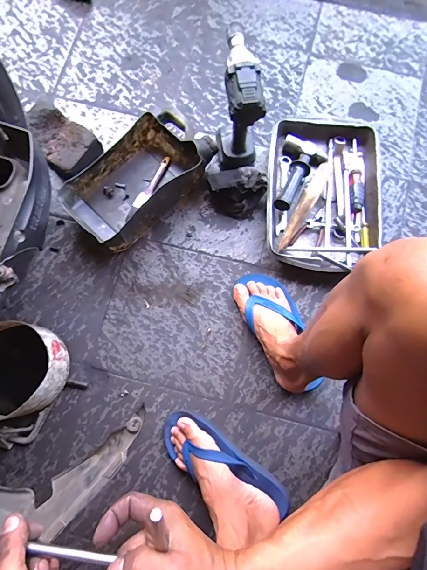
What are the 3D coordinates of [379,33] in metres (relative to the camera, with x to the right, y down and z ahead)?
(0.470, -0.710, 0.909)

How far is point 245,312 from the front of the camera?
2.154ft

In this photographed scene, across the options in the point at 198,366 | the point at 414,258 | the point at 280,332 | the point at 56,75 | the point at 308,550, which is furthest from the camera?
the point at 56,75

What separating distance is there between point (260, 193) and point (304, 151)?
0.533 ft

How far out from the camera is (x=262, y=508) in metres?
0.539

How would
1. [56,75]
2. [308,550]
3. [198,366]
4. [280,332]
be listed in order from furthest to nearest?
[56,75] → [198,366] → [280,332] → [308,550]

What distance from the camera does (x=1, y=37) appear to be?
0.836m

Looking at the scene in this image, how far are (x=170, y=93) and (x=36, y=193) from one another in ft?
1.744

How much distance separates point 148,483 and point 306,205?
65.2 centimetres

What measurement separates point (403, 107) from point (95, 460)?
39.86 inches

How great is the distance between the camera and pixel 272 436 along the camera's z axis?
64.8 cm

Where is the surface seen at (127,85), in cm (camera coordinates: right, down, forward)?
(-21.9, -50.6, 81.4)

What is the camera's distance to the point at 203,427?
0.601 meters

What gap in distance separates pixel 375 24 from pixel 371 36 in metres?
0.048

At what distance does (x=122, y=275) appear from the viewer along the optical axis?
70.7 cm

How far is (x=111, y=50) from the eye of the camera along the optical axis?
0.840 metres

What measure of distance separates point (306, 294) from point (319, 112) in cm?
47.0

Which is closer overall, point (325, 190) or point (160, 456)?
point (160, 456)

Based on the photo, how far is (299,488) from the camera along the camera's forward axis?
2.060 feet

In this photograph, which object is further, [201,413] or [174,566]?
[201,413]

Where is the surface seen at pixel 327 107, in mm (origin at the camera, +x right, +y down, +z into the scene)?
(288, -450, 816)

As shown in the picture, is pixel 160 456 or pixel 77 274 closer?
pixel 160 456

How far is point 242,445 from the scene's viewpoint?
2.104 ft
